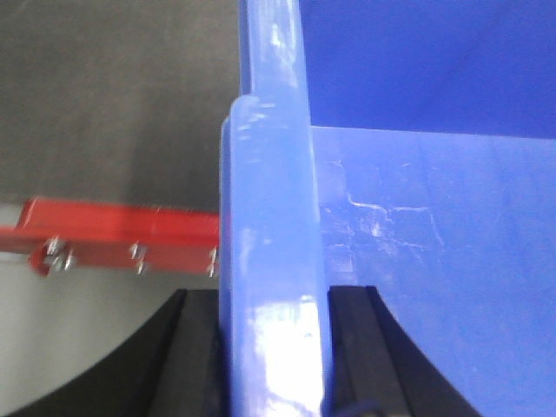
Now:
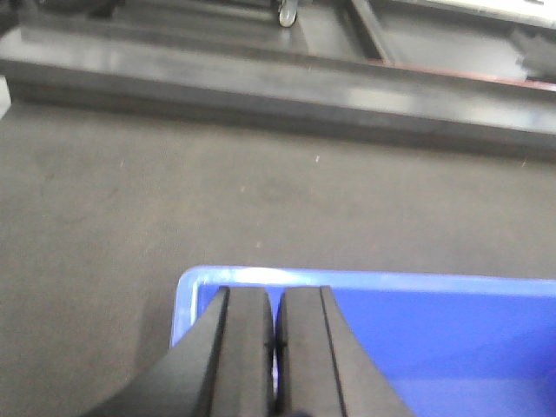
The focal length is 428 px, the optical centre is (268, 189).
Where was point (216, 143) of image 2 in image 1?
out of view
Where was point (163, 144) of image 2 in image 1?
out of view
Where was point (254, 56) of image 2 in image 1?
out of view
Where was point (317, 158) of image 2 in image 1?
out of view
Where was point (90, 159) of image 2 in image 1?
out of view
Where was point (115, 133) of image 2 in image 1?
out of view
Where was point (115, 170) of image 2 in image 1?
out of view
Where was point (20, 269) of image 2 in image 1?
[88, 53]
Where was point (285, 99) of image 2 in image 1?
out of view
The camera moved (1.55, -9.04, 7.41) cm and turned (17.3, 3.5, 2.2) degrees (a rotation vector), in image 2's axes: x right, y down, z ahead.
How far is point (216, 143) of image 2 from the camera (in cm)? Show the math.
Match in image 1: out of view, so can't triangulate
Depth ≈ 76.0 cm
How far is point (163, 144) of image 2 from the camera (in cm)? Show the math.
Match in image 1: out of view, so can't triangulate
Depth ≈ 73.0 cm
